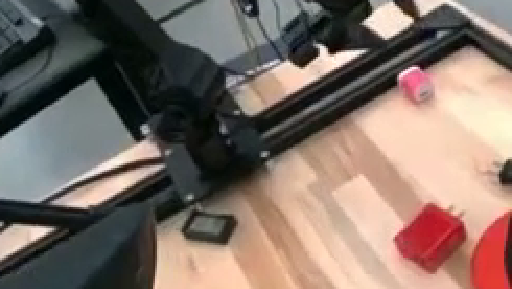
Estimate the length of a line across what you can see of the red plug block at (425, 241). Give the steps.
Actual size: about 6.2 cm
Edge pixels: (409, 258), (453, 214)
Size in pixels = sqrt((453 - 409)^2 + (258 - 214)^2) = 62 px
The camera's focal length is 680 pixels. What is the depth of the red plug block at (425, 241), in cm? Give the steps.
Distance = focal length * actual size / size in pixels = 680 * 6.2 / 62 = 68.0 cm
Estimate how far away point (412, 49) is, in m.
0.91
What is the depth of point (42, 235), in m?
0.89
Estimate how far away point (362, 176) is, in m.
0.79
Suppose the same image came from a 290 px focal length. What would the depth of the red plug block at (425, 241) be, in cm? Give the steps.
Distance = focal length * actual size / size in pixels = 290 * 6.2 / 62 = 29.0 cm
